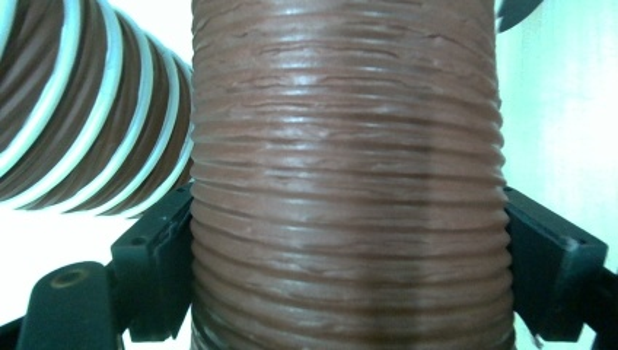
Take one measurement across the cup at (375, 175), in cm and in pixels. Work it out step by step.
Physical span ≈ 6.7 cm
Opposite edges: (193, 175), (502, 175)
Span in the image = 502 − 193 = 309 px
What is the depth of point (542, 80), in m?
0.141
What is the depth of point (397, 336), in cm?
5.4
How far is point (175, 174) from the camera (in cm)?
13.5
